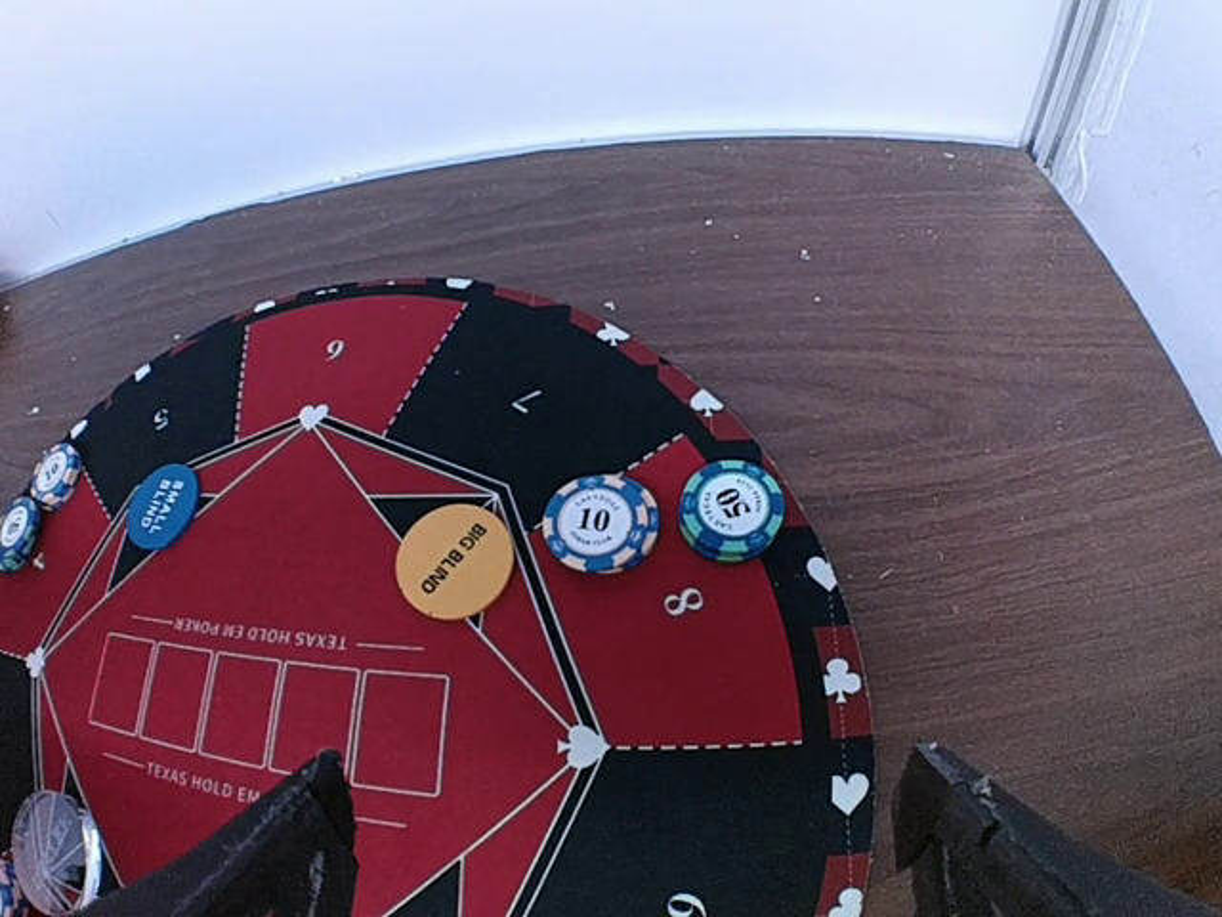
the orange big blind button at (455,558) width: 4.9 centimeters
the orange big blind button at (455,558) depth value: 24.6 centimeters
distance camera to the blue small blind button at (165,505): 27.0 centimeters
